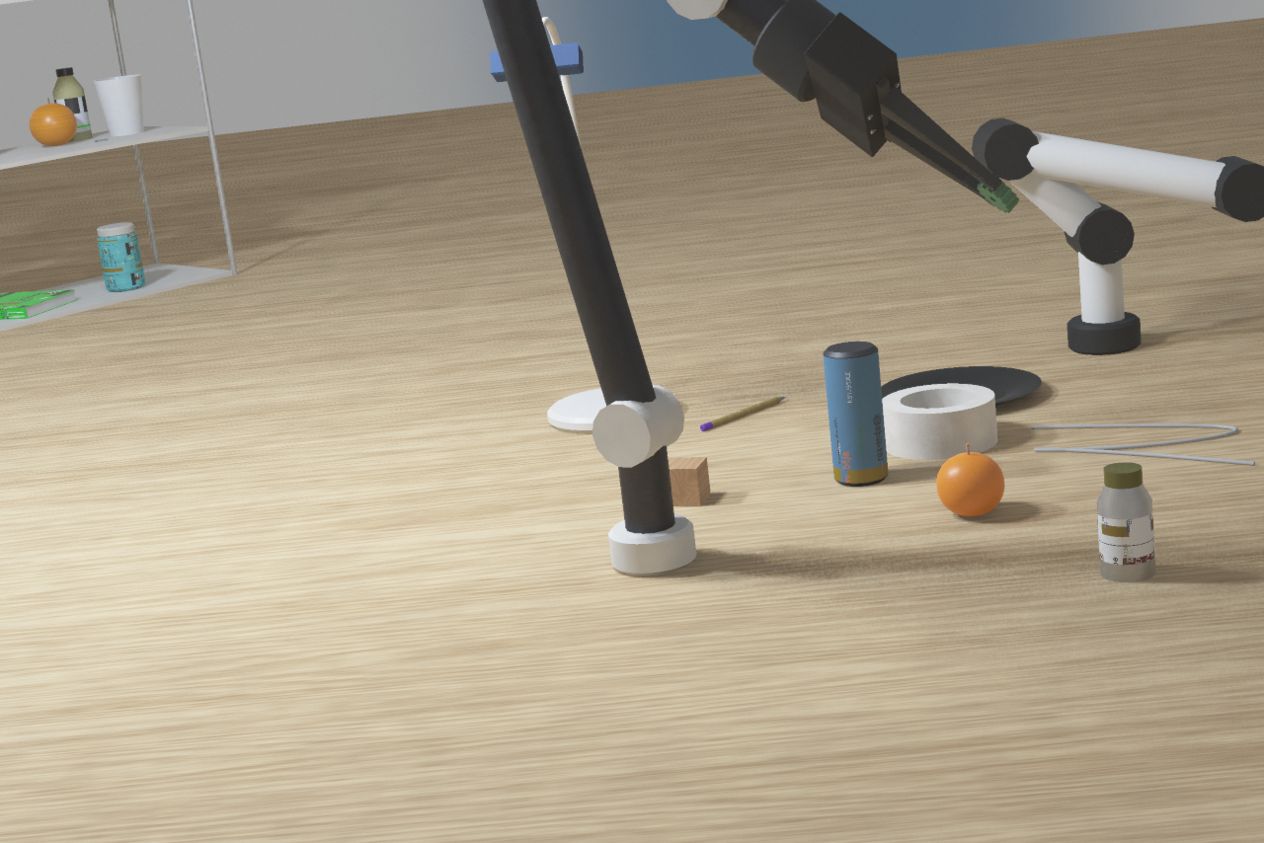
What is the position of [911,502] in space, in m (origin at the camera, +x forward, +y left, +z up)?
(1.829, -0.262, -0.076)

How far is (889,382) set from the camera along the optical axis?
2.216m

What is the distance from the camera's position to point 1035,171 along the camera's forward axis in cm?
223.0

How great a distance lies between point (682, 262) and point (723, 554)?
1.479 m

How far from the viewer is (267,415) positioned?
2.468 m

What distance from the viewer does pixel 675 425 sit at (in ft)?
5.625

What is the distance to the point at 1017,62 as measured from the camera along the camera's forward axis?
18.661ft

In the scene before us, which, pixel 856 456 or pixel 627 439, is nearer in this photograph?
pixel 627 439

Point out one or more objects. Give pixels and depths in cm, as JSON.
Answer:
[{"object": "gear", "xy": [999, 196], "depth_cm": 148.0}]

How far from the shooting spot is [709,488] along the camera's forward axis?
1923 millimetres

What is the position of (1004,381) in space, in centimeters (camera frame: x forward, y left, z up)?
(218.6, -41.6, 4.5)

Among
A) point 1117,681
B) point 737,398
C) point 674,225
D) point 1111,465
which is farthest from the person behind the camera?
point 674,225

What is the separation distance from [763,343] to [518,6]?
0.974 metres

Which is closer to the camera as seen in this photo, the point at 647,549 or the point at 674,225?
the point at 647,549

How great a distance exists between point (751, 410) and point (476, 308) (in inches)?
35.05

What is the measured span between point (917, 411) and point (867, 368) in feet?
0.384

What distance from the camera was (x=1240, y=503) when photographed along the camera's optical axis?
1.721 meters

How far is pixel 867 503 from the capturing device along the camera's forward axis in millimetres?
1841
